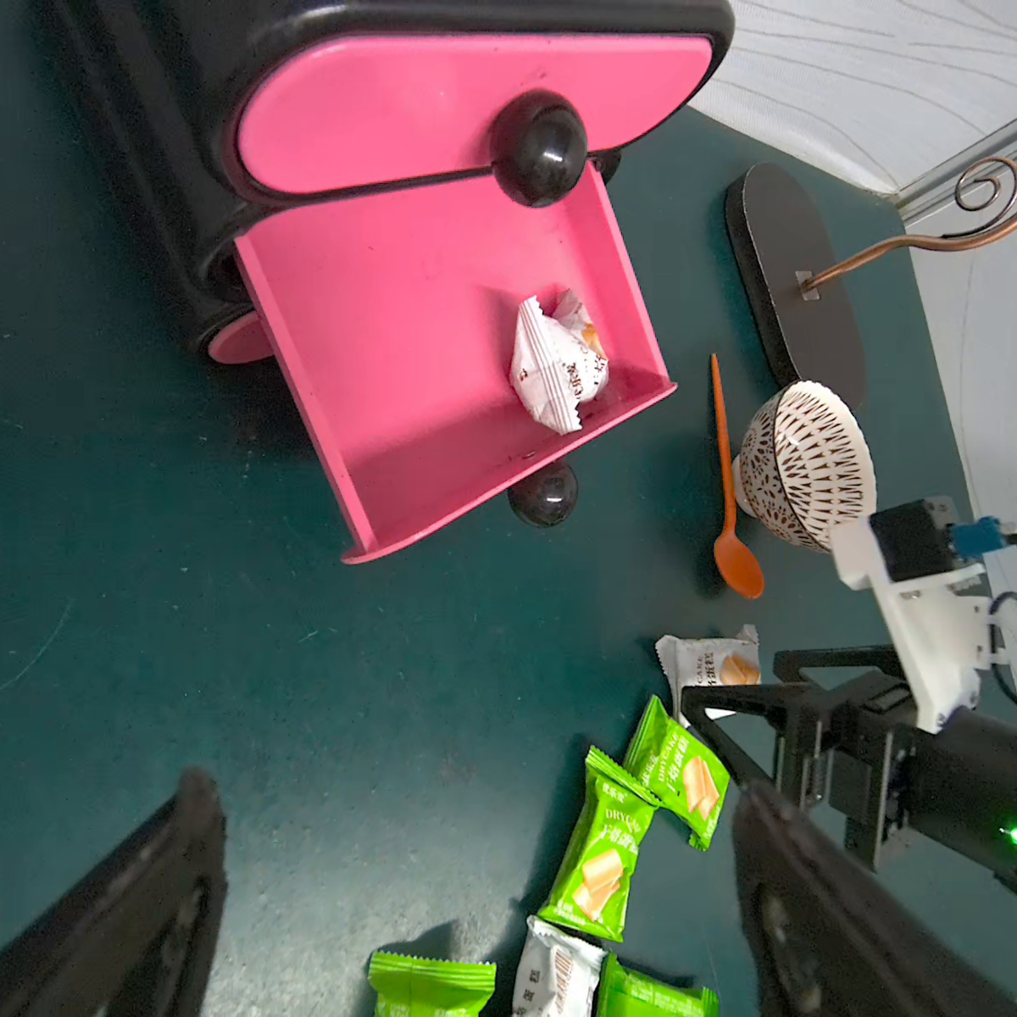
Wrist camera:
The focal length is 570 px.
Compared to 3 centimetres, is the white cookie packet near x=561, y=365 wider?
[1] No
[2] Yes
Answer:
2
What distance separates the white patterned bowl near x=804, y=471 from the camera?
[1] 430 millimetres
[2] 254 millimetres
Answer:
1
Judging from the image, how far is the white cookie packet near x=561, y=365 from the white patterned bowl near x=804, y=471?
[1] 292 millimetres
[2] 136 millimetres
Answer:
1
